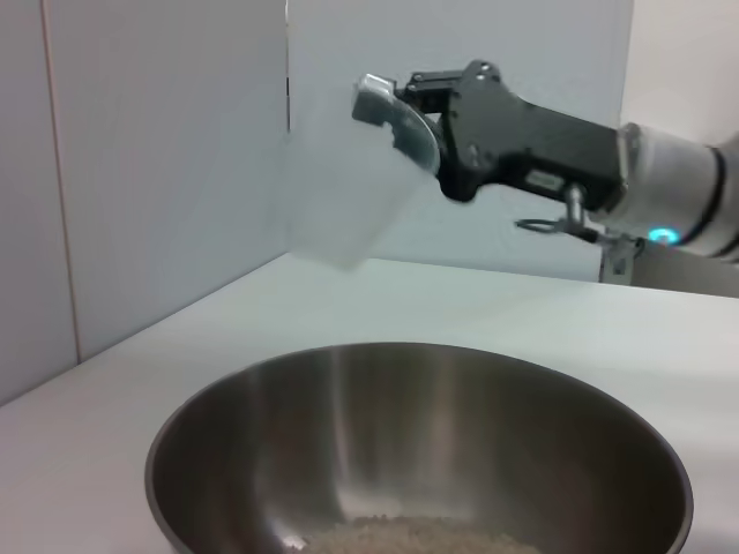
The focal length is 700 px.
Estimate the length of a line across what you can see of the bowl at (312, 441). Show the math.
Actual span ≈ 22.1 cm
Edges: (151, 448), (671, 448)
Span in the image = 671 − 151 = 520 px
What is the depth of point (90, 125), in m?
0.561
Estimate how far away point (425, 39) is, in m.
0.799
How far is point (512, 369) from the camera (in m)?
0.393
